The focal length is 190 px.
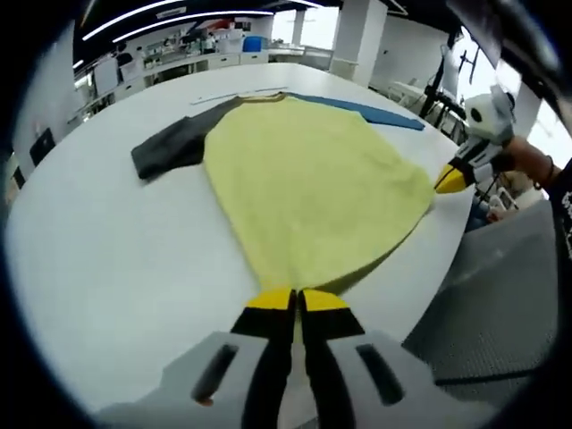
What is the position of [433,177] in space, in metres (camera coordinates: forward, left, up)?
(0.280, -0.260, 0.061)

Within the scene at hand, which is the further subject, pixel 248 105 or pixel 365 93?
pixel 365 93

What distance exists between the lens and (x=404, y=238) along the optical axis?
0.183 metres

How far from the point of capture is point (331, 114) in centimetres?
36.1

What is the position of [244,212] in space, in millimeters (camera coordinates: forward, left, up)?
(178, 48, -2)

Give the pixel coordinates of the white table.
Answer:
(98, 260)

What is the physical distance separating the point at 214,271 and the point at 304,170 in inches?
6.01

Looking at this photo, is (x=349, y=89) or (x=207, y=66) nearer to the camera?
(x=349, y=89)

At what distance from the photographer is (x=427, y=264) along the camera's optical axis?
16.6 cm

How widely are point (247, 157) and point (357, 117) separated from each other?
277 millimetres

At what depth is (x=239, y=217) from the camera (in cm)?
17.4

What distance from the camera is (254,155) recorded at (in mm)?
233

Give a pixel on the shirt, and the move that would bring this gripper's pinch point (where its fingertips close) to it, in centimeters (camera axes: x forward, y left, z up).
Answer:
(313, 188), offset (8.3, -2.3, 7.4)

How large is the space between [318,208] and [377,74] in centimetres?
558.1

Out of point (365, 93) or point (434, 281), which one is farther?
point (365, 93)

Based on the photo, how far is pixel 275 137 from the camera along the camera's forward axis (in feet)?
0.889

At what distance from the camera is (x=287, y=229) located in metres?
0.166

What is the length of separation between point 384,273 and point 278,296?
111 millimetres

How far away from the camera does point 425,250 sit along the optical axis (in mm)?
178
